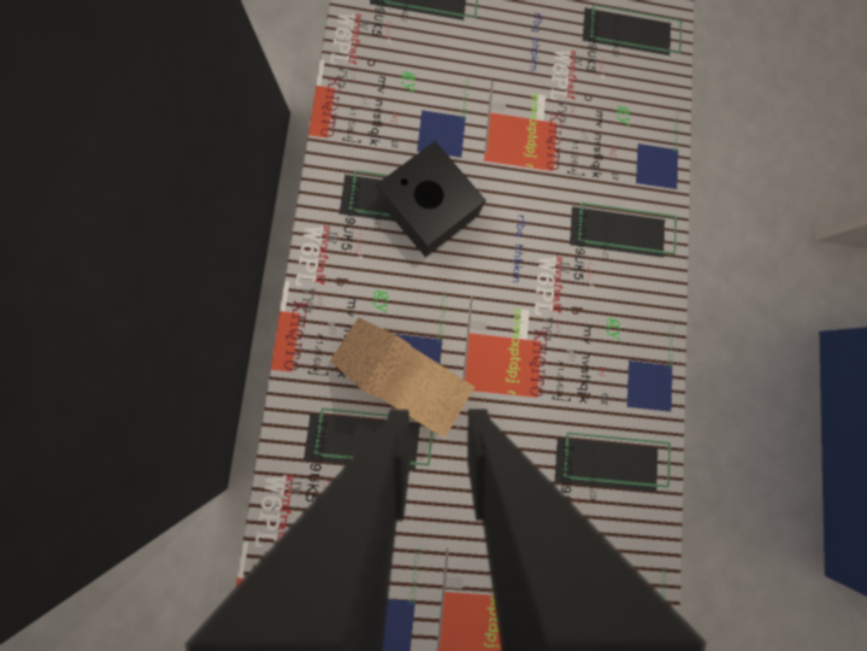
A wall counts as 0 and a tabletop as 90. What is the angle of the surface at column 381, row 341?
34°

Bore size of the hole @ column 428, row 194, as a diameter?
0.04 meters

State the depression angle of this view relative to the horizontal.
82°

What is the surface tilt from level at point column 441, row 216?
0°

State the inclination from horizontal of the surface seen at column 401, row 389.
0°

